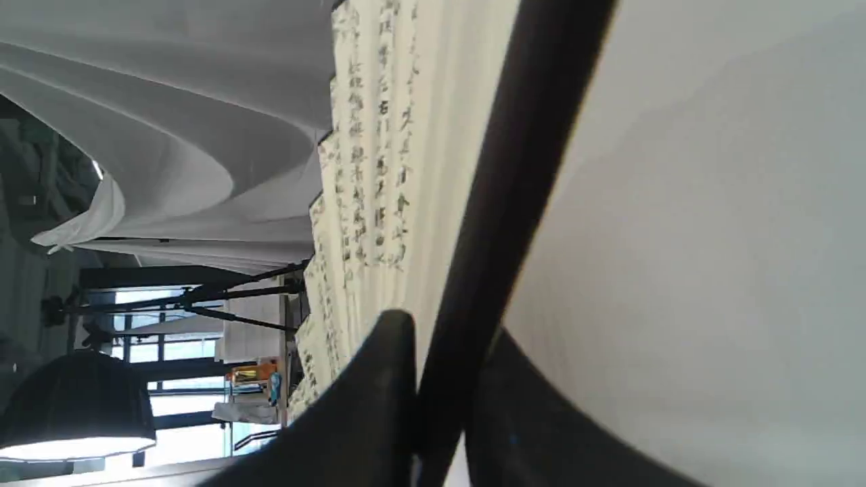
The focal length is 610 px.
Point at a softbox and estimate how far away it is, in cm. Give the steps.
Position in the image: (75, 413)
Edge pixels: (64, 356), (80, 461)
Apparent size = √((80 − 64)² + (461 − 356)²) = 106 px
Actual size ≈ 57.1 cm
Depth = focal length × actual size / apparent size = 610 × 57.1 / 106 = 328.6 cm
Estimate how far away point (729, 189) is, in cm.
23.7
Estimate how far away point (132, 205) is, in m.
2.33
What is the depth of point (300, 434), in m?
0.07
